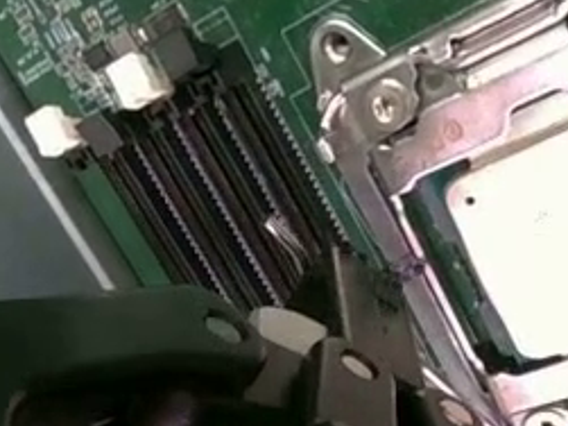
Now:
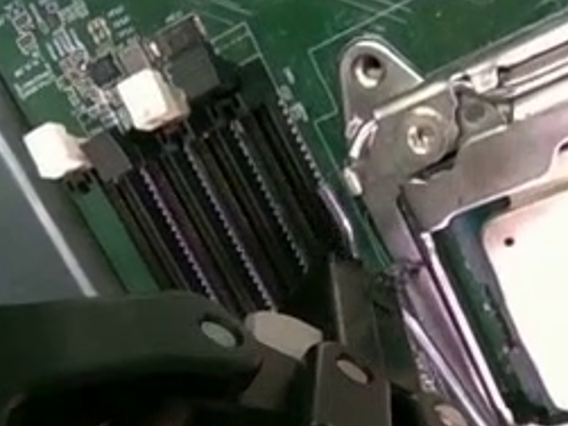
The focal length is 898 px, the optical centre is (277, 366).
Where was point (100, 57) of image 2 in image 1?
[94, 44]
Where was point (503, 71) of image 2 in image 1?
[456, 42]
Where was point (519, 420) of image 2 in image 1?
[490, 370]
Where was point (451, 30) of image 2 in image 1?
[410, 7]
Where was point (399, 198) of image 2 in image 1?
[369, 164]
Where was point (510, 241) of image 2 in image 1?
[471, 200]
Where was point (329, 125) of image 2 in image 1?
[303, 99]
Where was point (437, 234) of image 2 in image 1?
[405, 197]
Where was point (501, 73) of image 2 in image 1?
[454, 45]
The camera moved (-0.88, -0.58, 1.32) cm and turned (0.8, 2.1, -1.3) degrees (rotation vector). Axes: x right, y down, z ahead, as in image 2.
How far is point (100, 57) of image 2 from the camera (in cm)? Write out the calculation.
In image 1: (94, 44)
Lens distortion: small
With the camera's turn undone = (94, 44) rotated by (-0.8, -2.1, 1.3) degrees = (68, 51)
Shift in x = 68 - 100 = -32 px
Pixels from centre = 68 - 277 = -209 px
Depth = (focal length * move right - pixels from centre * move ahead) / shift = (898 * (-0.88) - (-209) * 1.32) / (-32) = (-790.24 - (-275.88)) / (-32) = -514.36 / (-32) = 16.1 cm
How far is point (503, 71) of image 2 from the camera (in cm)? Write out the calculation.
In image 1: (456, 42)
Lens distortion: small
With the camera's turn undone = (456, 42) rotated by (-0.8, -2.1, 1.3) degrees = (428, 62)
Shift in x = 428 - 503 = -75 px
Pixels from centre = 428 - 277 = 151 px
Depth = (focal length * move right - pixels from centre * move ahead) / shift = (898 * (-0.88) - 151 * 1.32) / (-75) = (-790.24 - 199.32) / (-75) = -989.56 / (-75) = 13.2 cm
